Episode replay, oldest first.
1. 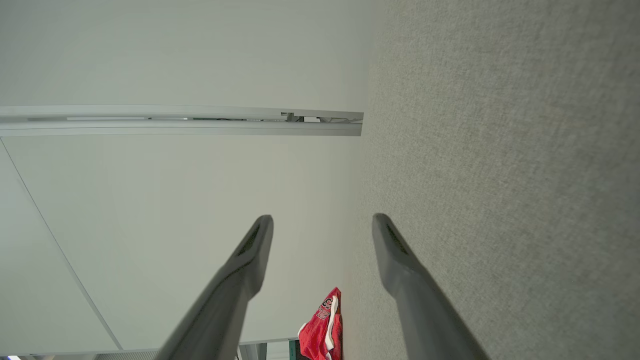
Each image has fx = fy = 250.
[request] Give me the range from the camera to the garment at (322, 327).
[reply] 62.9 cm.
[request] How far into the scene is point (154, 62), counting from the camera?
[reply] 58.5 cm.
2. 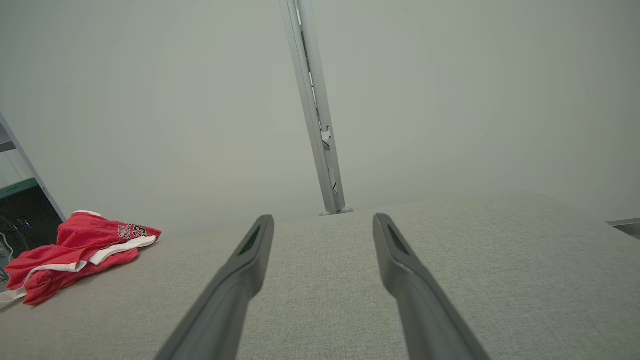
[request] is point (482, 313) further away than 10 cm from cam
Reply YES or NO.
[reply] YES.
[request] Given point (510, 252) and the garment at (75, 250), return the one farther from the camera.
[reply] The garment at (75, 250).
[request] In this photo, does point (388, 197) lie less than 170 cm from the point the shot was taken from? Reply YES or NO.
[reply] YES.
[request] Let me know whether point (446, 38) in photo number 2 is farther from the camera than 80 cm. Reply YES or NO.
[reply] NO.
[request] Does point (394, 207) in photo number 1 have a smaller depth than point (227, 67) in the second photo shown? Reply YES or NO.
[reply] YES.
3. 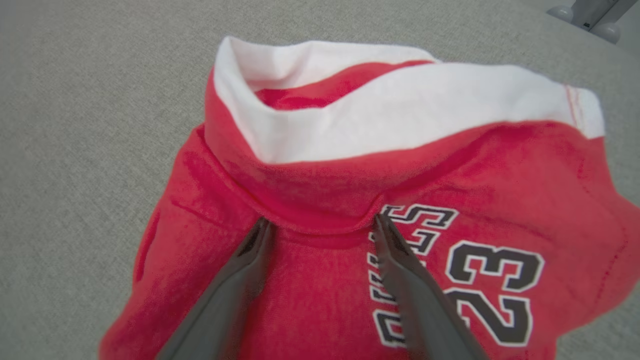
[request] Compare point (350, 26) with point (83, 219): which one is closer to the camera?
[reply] Point (83, 219).
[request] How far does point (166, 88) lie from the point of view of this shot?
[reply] 15.9 cm.
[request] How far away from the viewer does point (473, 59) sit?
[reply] 15.4 cm.
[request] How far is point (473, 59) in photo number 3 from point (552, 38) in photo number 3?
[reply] 7.3 cm.
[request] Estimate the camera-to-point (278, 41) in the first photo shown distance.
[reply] 59.2 cm.
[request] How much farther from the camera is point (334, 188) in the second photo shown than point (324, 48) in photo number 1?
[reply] 17.0 cm.
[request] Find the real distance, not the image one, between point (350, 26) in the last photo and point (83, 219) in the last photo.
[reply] 20.7 cm.
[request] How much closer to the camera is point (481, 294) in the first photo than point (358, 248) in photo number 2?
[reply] 20.8 cm.
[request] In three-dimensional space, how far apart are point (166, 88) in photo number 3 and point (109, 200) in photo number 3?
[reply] 7.9 cm.
